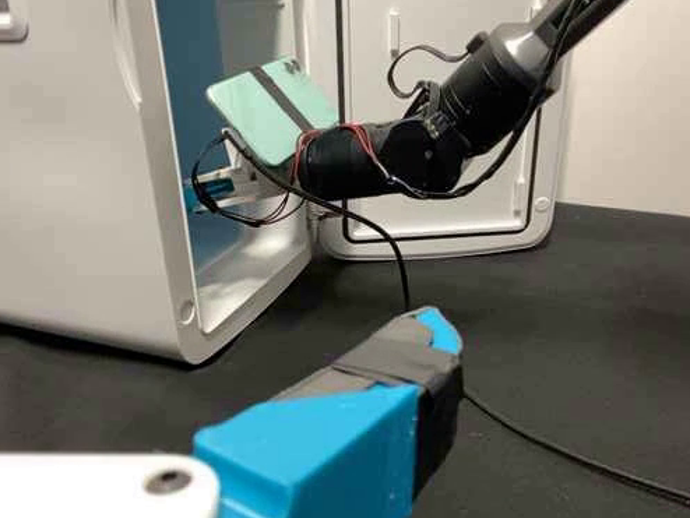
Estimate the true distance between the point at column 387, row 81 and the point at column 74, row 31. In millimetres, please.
About 308 mm
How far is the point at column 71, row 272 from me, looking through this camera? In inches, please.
About 19.0 in
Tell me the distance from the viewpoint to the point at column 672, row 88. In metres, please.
About 0.730 m
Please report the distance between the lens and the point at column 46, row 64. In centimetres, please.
About 41.5 cm
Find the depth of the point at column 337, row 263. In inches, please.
About 26.9 in
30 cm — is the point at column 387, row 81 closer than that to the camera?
No
